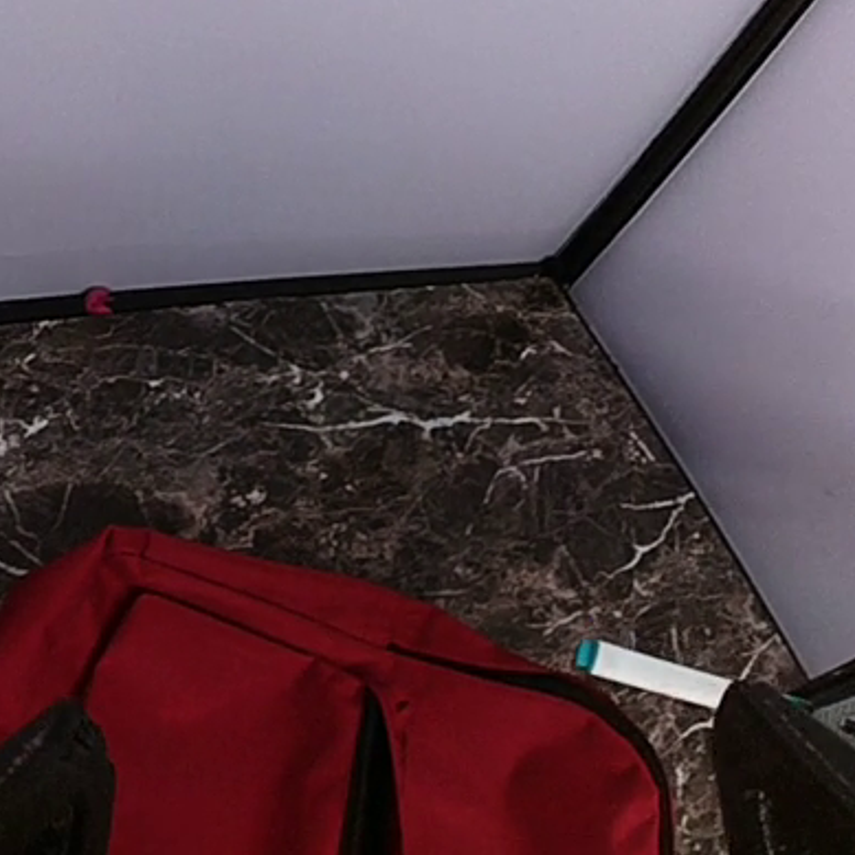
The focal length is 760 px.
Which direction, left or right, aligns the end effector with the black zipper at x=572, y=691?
right
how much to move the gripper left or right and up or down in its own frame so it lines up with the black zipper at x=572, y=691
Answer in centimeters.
right: 10.6 centimeters; down: 28.7 centimeters
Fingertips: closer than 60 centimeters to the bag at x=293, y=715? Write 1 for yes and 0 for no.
1
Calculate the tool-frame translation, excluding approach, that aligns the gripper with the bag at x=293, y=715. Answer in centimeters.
left: 6.2 centimeters; down: 25.7 centimeters
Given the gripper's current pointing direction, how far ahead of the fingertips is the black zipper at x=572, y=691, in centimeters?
~24.4 centimeters
